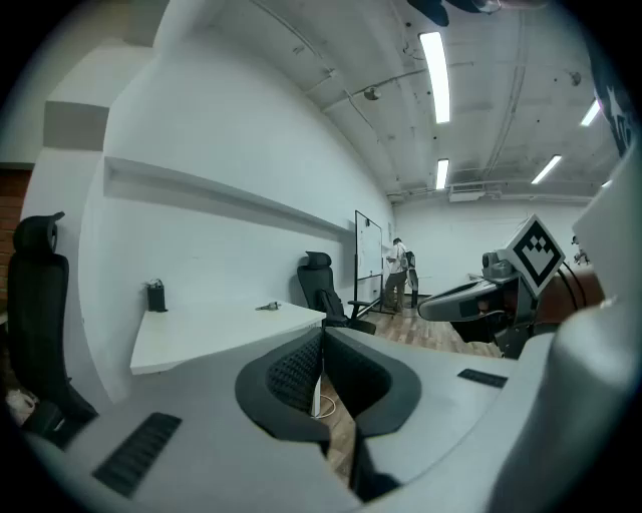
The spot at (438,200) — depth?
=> 400.9 cm
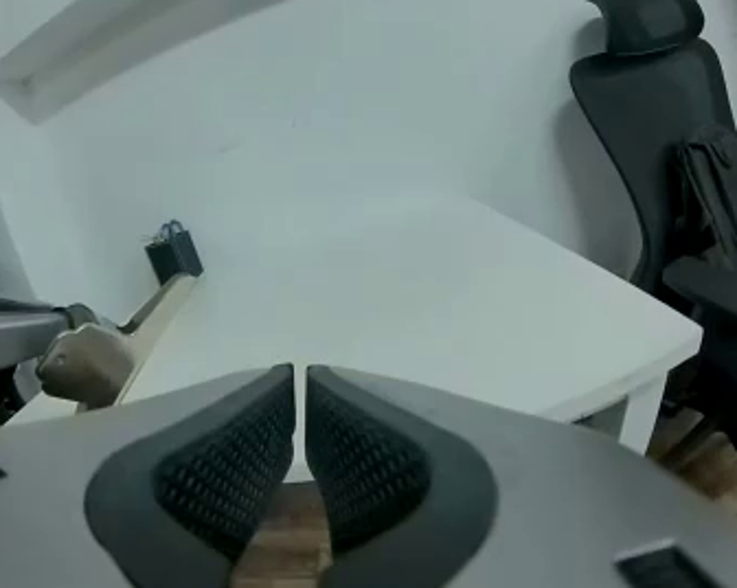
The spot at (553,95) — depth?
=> 72.0 cm
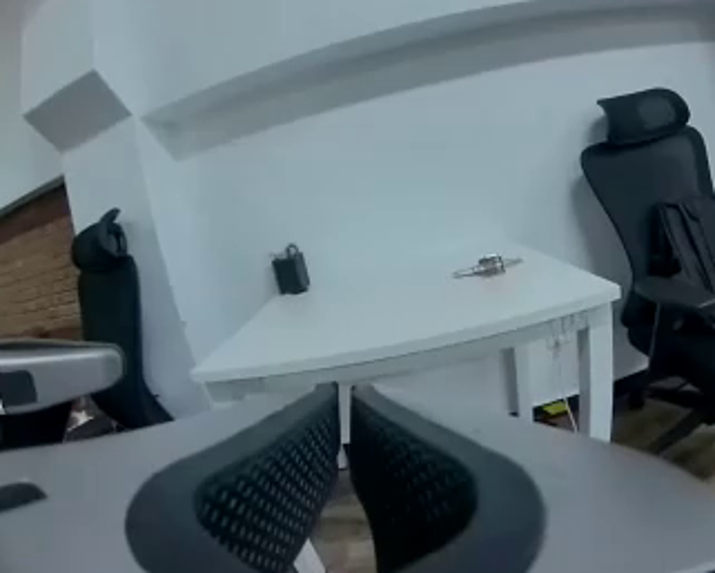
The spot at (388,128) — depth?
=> 107.8 cm
